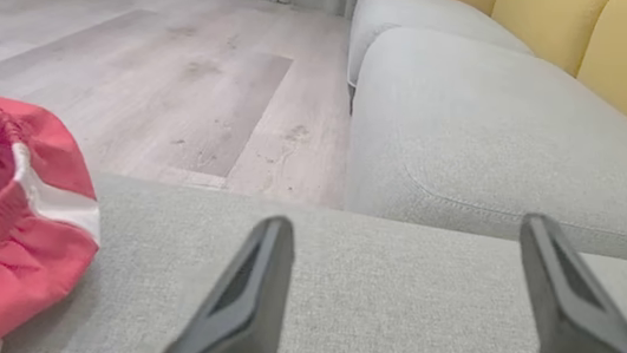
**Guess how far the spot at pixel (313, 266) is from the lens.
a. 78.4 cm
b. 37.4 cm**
b.

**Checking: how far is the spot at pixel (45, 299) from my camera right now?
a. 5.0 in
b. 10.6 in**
b.

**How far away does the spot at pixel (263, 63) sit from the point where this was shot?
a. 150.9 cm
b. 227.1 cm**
b.

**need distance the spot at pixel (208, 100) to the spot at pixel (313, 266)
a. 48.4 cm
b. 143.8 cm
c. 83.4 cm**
b.

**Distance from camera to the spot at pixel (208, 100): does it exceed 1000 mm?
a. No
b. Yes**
b.

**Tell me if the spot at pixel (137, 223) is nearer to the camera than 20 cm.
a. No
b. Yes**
a.

